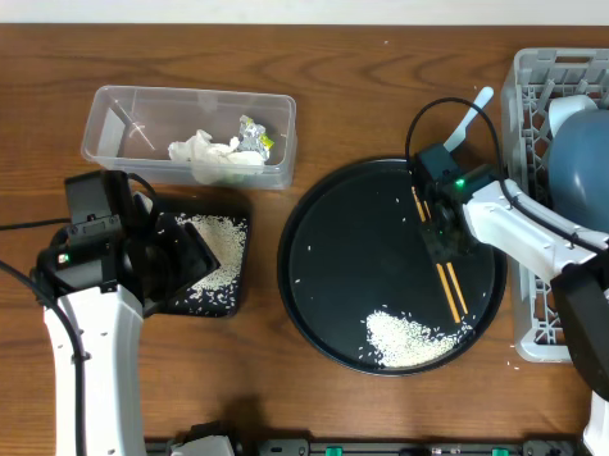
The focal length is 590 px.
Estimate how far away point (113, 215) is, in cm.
55.2
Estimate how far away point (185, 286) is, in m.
0.674
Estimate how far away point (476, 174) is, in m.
0.681
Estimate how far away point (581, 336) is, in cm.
49.5
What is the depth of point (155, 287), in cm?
61.8
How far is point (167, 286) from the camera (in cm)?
64.7
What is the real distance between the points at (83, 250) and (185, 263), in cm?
17.8
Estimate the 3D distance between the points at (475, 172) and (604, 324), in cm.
26.2
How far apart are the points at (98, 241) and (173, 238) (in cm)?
17.1
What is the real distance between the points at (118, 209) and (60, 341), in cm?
16.0
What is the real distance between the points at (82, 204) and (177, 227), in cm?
13.2
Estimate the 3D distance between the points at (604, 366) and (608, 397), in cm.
4.5
